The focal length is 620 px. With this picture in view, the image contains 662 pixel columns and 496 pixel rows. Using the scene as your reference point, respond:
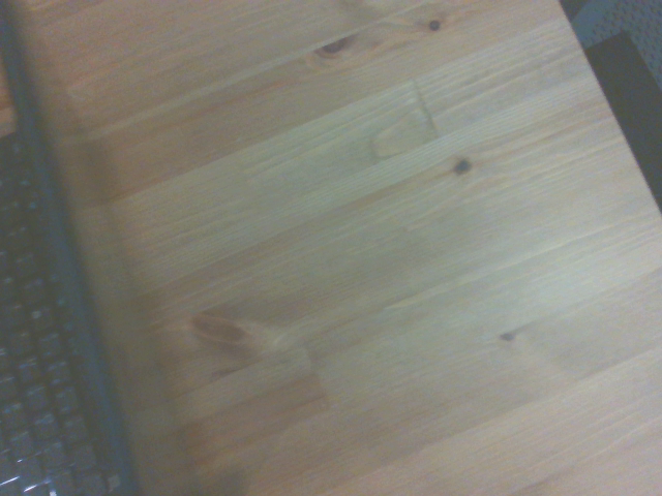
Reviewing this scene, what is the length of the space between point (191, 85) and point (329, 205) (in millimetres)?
127

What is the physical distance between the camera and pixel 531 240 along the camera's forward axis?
41.9cm

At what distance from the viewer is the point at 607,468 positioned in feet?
1.318

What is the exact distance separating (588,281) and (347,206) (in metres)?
0.167

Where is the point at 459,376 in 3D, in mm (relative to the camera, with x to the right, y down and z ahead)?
(86, 79, 409)

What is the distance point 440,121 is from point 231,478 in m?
0.274

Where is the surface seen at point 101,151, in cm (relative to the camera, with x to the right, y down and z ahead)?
(-15.4, -7.1, 42.8)

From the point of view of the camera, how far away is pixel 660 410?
1.332ft

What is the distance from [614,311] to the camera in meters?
0.414

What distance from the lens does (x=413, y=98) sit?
1.416ft

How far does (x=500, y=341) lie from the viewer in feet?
1.350

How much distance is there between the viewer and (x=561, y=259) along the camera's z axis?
0.418m

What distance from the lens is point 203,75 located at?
0.435 meters

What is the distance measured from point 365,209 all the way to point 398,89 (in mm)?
87

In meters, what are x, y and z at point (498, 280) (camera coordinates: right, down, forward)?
(0.113, 0.017, 0.416)

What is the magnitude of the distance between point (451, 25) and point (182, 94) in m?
0.192

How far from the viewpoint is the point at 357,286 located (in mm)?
416

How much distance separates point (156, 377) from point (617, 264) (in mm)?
311
